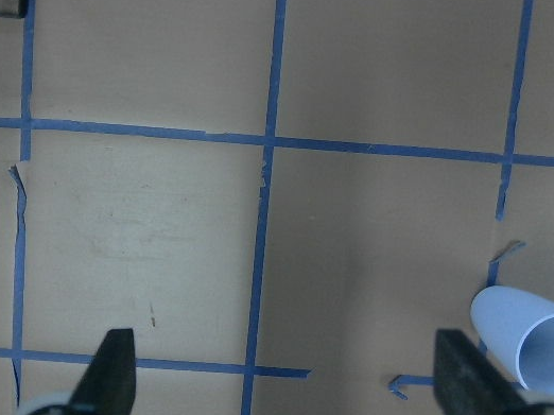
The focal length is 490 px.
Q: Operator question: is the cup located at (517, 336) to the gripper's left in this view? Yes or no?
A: no
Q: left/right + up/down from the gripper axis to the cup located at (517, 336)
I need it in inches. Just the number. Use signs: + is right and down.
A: (8.6, 4.5)
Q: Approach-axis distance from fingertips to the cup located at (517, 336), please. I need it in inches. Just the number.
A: 9.5
